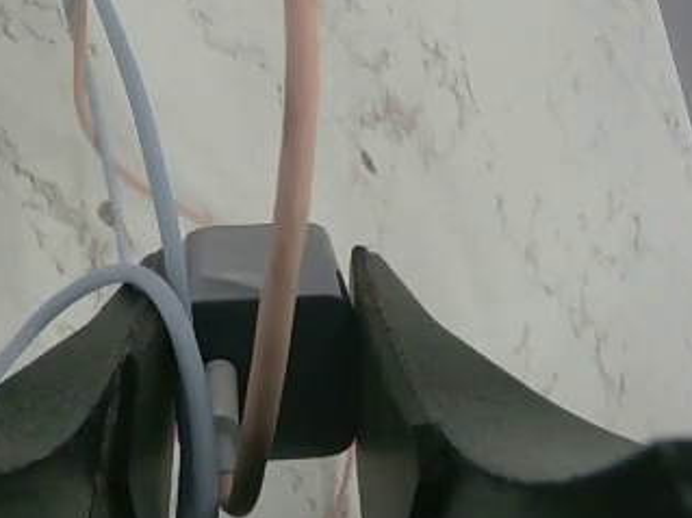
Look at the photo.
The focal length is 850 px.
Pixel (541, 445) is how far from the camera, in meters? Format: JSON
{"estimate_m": 0.073}
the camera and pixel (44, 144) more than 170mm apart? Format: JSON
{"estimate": true}
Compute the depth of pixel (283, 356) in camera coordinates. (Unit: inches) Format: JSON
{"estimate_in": 4.7}
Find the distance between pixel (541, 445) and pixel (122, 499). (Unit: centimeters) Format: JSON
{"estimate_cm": 4.8}
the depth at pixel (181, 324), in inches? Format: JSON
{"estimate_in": 4.8}
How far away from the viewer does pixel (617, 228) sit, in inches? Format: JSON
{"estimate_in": 20.3}
